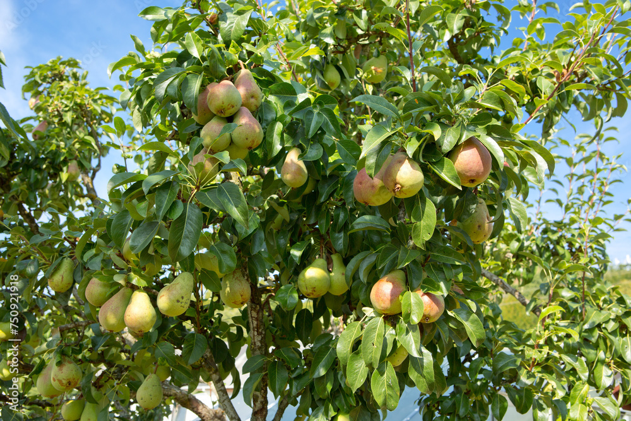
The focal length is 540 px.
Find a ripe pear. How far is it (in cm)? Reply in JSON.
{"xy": [471, 162], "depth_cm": 83.3}
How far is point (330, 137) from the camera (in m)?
1.023
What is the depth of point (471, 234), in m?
0.967
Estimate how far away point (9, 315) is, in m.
1.229
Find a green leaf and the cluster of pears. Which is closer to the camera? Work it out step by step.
Green leaf: at (185, 232), depth: about 83.7 cm
Cluster of pears: at (224, 113), depth: about 96.9 cm
Comparison: 83.7 < 96.9
Closer to the camera: green leaf
